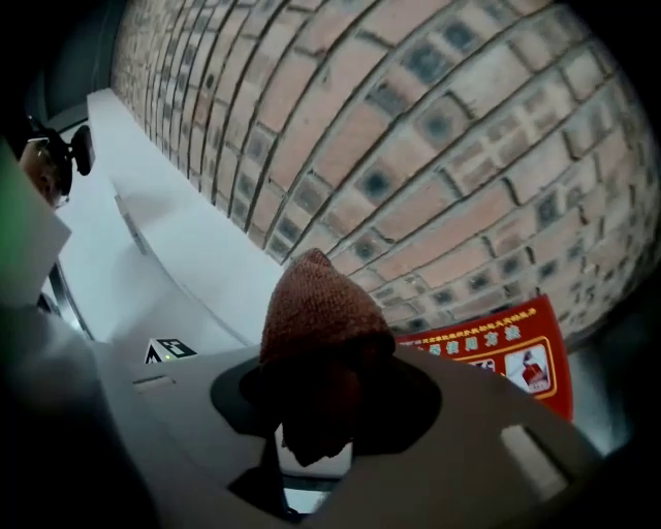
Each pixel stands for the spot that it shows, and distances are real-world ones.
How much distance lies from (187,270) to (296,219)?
0.289 metres

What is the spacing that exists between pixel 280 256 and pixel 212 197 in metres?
0.236

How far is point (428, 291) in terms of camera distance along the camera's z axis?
268mm

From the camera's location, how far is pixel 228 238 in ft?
1.111

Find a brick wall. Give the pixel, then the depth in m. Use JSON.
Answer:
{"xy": [413, 135], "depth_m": 0.136}

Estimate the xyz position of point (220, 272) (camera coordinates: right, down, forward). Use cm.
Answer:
(-25.2, 2.3, 31.2)

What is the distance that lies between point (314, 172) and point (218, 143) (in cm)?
22.0

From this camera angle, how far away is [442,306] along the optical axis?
0.275 metres

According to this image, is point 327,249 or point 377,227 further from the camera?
point 327,249

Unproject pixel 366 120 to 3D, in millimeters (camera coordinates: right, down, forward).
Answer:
(42, -167, 143)

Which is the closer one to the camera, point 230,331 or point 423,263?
point 423,263

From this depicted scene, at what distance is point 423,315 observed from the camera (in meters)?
0.310

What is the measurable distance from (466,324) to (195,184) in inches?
27.42

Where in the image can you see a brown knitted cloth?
(322, 320)

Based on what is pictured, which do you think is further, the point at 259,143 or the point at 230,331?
the point at 230,331

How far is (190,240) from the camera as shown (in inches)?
11.63

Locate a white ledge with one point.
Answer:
(175, 227)

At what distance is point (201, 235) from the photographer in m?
0.310

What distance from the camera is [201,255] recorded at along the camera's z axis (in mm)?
302

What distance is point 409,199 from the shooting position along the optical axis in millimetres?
185
